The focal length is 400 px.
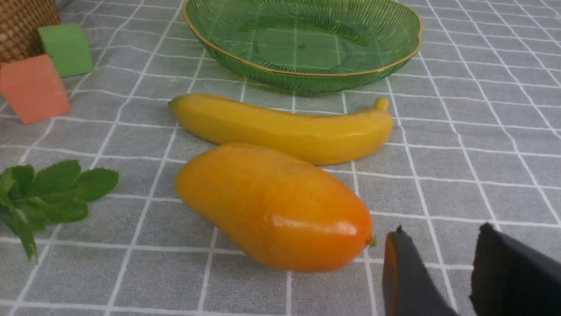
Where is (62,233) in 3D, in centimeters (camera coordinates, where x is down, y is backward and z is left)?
(4.2, -24.5, 13.9)

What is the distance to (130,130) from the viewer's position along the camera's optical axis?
1.050ft

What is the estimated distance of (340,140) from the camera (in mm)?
289

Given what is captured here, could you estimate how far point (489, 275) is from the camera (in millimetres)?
104

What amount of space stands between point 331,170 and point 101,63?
0.253 metres

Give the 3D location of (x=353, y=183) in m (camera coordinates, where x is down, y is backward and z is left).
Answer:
(0.013, -0.293, -0.048)

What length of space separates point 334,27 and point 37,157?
1.116 ft

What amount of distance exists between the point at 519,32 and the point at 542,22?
0.197 ft

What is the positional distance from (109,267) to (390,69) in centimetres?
27.5

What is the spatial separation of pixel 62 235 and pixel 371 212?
0.197 m

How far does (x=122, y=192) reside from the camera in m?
0.272

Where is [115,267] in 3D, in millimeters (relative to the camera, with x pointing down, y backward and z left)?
(59, -231, 100)

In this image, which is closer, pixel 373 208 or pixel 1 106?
pixel 373 208

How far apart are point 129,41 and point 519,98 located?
403mm

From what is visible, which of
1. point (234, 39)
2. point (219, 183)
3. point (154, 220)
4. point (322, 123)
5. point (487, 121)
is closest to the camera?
point (219, 183)

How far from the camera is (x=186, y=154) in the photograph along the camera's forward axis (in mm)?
304

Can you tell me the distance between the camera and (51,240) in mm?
241

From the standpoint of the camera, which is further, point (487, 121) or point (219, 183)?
point (487, 121)

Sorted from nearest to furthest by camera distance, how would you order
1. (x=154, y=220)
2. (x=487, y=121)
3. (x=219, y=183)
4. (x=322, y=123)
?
1. (x=219, y=183)
2. (x=154, y=220)
3. (x=322, y=123)
4. (x=487, y=121)

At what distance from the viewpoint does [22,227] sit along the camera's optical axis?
0.743 ft

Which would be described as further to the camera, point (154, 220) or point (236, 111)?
point (236, 111)

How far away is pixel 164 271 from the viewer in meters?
0.231

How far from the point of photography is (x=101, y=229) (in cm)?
24.9
